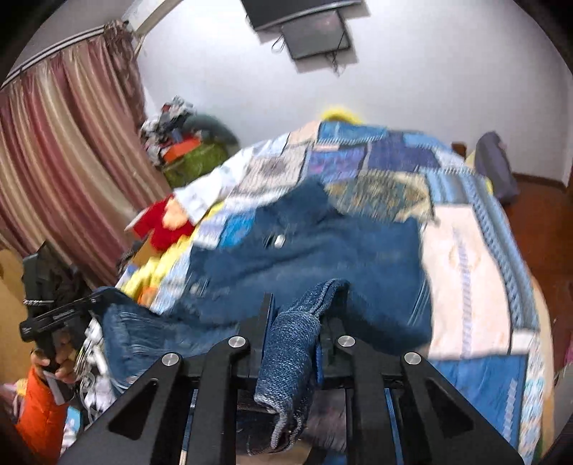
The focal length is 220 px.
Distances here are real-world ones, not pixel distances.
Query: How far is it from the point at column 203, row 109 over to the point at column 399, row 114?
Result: 158.6 cm
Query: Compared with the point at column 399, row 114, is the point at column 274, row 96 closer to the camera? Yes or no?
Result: no
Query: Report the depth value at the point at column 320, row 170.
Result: 65.2 cm
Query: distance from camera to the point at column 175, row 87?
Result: 146.0 cm
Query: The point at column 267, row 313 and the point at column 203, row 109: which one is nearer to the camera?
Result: the point at column 267, row 313
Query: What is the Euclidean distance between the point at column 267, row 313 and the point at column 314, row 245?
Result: 29.2 cm
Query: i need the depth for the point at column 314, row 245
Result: 38.7 cm
